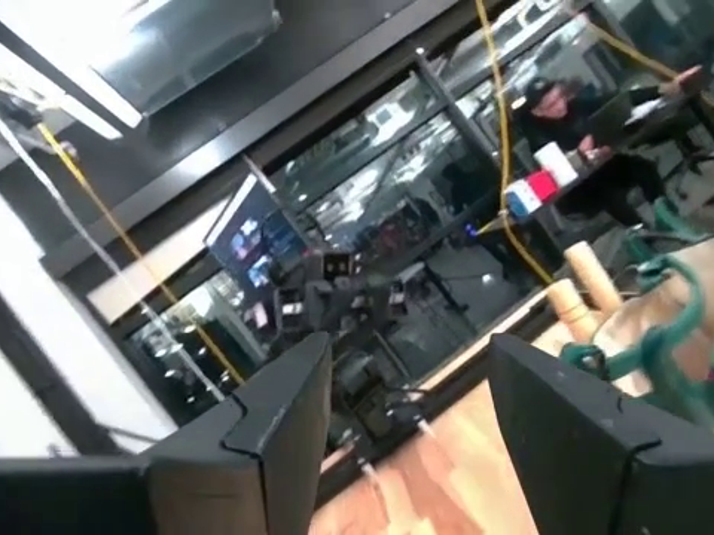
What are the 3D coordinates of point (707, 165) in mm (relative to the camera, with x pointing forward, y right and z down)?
(3840, 2889, -840)

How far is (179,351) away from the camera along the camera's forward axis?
358.9 centimetres

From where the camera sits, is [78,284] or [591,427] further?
[78,284]

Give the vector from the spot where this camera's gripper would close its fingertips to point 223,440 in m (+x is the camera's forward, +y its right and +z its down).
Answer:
(-0.048, -0.031, 0.003)

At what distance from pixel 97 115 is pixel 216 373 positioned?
196.3cm

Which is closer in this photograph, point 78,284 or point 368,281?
point 368,281

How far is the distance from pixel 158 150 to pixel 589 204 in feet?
9.892

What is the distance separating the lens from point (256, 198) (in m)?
1.481

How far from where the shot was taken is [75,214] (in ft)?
11.505

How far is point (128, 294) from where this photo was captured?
3.571m

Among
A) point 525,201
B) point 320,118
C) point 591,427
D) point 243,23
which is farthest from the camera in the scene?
point 320,118

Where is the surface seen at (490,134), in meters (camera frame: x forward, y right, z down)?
(3.742, 1.047, -1.044)

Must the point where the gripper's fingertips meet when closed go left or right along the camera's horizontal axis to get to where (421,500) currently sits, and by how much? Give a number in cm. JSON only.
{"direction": "right", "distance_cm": 6.4}

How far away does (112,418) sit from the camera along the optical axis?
10.826 feet

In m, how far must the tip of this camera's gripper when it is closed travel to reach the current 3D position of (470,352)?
0.828

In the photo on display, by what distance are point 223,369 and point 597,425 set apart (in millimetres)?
3764

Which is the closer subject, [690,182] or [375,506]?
[375,506]

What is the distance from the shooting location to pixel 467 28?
12.160 ft

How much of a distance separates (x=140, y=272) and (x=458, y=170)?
2526 millimetres

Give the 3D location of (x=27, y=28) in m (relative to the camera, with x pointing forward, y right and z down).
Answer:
(1.947, -1.315, -0.953)

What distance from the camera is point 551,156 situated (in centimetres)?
252.0

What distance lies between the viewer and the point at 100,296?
356.8 centimetres

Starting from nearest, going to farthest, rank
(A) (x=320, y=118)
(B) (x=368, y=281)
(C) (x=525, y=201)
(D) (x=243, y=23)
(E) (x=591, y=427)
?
(E) (x=591, y=427) → (B) (x=368, y=281) → (C) (x=525, y=201) → (D) (x=243, y=23) → (A) (x=320, y=118)

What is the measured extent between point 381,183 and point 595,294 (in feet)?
11.343

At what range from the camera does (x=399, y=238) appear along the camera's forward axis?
12.376 ft

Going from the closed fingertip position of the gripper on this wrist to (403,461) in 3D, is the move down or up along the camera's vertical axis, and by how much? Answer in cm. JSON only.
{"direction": "down", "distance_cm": 26.3}

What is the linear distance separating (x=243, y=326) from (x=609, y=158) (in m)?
2.667
